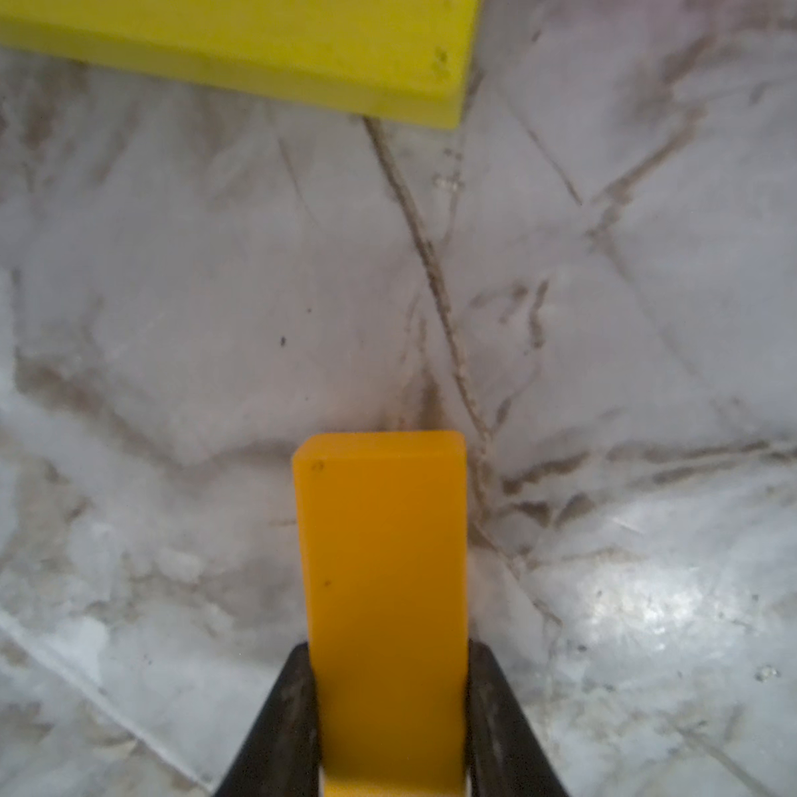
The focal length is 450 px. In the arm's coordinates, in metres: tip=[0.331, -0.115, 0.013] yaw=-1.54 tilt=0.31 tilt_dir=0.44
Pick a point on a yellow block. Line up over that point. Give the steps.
Yellow block: at (211, 40)
Going straight down, the gripper lands at: (393, 668)
Offset right in the image ≈ -0.026 m
Offset up in the image ≈ 0.108 m
Image right, in the arm's axes = (cos(yaw), sin(yaw)) = (cos(-1.54), sin(-1.54)) = (0.031, -1.000)
Image up, in the arm's axes = (-sin(yaw), cos(yaw)) = (1.000, 0.031)
Move = offset right × image right + offset up × image up = -0.026 × (0.031, -1.000) + 0.108 × (1.000, 0.031) = (0.107, 0.029) m
New position = tip + move = (0.331, -0.115) + (0.107, 0.029) = (0.438, -0.086) m
Distance to move = √(0.107² + 0.029²) = 0.111 m
Lined up before moving (within 0.02 m)? 0.111 ≥ 0.02, so no
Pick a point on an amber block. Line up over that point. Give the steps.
Amber block: at (386, 567)
Going straight down, the gripper lands at: (393, 668)
Offset right in the image ≈ 0.001 m
Offset up in the image ≈ 0.030 m
Image right, in the arm's axes = (cos(yaw), sin(yaw)) = (cos(-1.54), sin(-1.54)) = (0.031, -1.000)
Image up, in the arm's axes = (-sin(yaw), cos(yaw)) = (1.000, 0.031)
Move = offset right × image right + offset up × image up = 0.001 × (0.031, -1.000) + 0.030 × (1.000, 0.031) = (0.030, 0.000) m
New position = tip + move = (0.331, -0.115) + (0.030, 0.000) = (0.361, -0.115) m
Distance to move = √(0.030² + 0.000²) = 0.030 m
Lined up before moving (within 0.02 m)? 0.030 ≥ 0.02, so no
